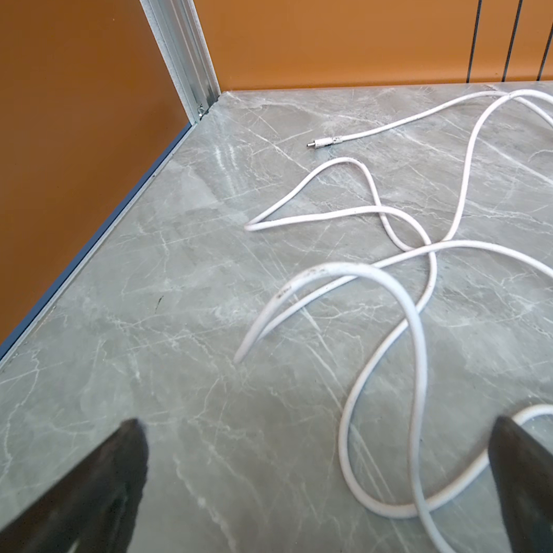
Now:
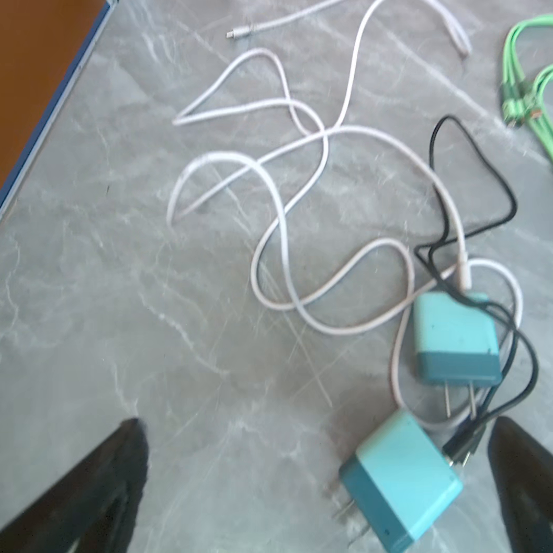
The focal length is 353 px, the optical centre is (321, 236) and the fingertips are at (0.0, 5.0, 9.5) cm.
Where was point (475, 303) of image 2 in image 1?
out of view
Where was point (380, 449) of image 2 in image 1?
out of view
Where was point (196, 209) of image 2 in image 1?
[265, 336]
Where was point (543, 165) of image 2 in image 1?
out of view
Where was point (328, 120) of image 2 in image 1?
[433, 232]
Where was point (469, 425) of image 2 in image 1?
out of view
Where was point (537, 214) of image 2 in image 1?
out of view
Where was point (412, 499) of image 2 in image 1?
out of view
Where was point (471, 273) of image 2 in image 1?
out of view
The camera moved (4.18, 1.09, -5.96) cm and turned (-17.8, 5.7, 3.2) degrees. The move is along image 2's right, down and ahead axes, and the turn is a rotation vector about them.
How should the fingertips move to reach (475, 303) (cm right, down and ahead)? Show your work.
Same point in image 1: out of view, so can't triangulate
Depth ≈ 19.2 cm
Right of the camera ≈ 8.4 cm
Down from the camera ≈ 3.4 cm
Offset = (right, down, depth) − fingertips = (8.4, 3.4, 19.2) − (0.0, 5.0, 9.5) = (8.4, -1.6, 9.7) cm
Would closing now pinch that exact spot? no
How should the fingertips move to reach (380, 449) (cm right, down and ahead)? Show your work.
Same point in image 1: out of view, so can't triangulate
Depth ≈ 16.9 cm
Right of the camera ≈ 2.8 cm
Down from the camera ≈ 9.6 cm
Offset = (right, down, depth) − fingertips = (2.8, 9.6, 16.9) − (0.0, 5.0, 9.5) = (2.8, 4.6, 7.4) cm
Would closing now pinch that exact spot? no
